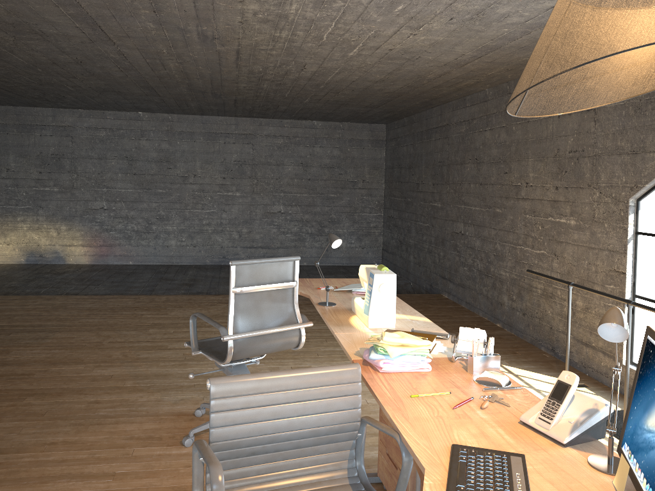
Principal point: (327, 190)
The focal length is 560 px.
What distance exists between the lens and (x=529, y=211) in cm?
528

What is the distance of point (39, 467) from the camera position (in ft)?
9.05

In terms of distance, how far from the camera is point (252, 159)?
9.95m

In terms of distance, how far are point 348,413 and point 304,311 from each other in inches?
177

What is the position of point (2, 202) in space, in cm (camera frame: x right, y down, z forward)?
(-535, 19, 928)

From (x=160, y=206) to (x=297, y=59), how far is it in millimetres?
5555

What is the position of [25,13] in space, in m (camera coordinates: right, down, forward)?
(-2.04, -1.20, 3.82)

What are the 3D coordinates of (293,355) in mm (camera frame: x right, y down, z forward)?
(-281, 1355, 4630)

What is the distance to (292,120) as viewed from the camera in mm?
10052

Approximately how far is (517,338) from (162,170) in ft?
21.6

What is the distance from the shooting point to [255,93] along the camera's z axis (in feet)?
23.1

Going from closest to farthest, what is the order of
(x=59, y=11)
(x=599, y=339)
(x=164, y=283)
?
(x=59, y=11), (x=599, y=339), (x=164, y=283)

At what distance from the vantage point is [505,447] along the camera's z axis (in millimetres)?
1519

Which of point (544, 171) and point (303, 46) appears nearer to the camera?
point (303, 46)

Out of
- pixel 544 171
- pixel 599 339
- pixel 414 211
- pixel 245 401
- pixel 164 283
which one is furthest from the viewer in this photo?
pixel 414 211

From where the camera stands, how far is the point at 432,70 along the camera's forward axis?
17.4ft

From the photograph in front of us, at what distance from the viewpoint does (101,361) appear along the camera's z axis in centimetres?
434

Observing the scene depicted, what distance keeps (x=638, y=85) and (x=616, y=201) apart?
3.13 metres

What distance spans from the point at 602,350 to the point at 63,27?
15.3 ft

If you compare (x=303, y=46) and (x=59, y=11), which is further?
(x=303, y=46)

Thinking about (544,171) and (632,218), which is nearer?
(632,218)

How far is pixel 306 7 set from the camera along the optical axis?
3505 mm

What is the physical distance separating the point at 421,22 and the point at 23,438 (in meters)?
3.41
